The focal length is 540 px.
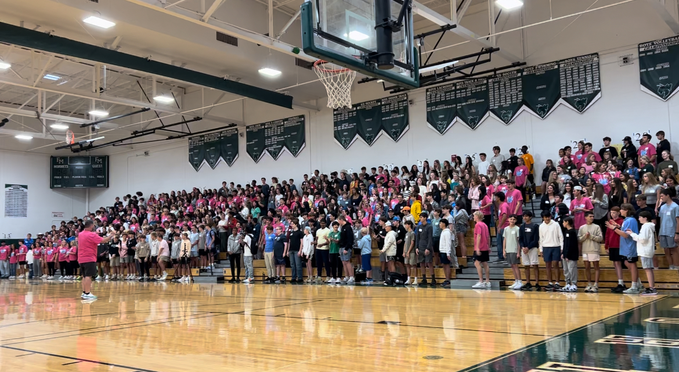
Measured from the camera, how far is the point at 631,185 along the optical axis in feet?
36.5

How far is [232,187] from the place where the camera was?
21.7 metres

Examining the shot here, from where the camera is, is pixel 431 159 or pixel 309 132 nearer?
pixel 431 159

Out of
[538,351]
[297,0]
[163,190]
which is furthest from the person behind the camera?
[163,190]

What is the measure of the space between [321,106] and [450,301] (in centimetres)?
1380

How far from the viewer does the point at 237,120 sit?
2314 cm

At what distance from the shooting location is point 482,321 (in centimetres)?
628

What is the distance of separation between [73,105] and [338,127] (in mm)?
13702

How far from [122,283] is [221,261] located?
3196 mm

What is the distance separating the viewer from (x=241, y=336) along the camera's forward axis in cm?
576

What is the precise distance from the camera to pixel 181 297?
36.4ft

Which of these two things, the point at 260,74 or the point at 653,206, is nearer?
the point at 653,206

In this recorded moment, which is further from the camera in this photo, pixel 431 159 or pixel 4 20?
pixel 431 159

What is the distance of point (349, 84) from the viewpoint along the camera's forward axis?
13016 mm

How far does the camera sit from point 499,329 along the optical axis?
5.67 m

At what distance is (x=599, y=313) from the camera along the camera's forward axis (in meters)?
6.67

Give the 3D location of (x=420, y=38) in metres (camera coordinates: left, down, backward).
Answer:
(-2.08, -3.77, -13.84)

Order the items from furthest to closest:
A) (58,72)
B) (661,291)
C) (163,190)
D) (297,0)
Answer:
(163,190) > (58,72) > (297,0) > (661,291)

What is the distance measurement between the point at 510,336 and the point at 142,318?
5136 mm

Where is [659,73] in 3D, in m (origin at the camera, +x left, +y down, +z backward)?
(-8.47, -2.97, -14.27)

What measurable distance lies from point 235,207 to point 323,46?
43.3 ft

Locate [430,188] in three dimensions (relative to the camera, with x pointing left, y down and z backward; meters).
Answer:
(-2.56, 0.06, -15.11)

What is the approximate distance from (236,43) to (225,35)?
47 cm
